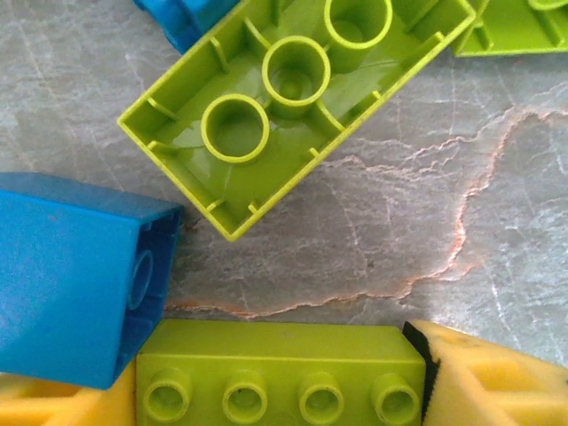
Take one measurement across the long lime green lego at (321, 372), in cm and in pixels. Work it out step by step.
True size: about 6.2 cm
Edge pixels: (137, 372), (424, 372)
Size in the image = 424 - 137 = 287 px
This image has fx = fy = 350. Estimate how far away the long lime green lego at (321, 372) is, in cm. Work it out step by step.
Distance = focal length * true size / size in the image = 350 * 6.2 / 287 = 7.6 cm
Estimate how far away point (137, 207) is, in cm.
6.8
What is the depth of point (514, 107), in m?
0.090
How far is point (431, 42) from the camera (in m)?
0.067
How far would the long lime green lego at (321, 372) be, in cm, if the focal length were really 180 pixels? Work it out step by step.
Distance = focal length * true size / size in the image = 180 * 6.2 / 287 = 3.9 cm
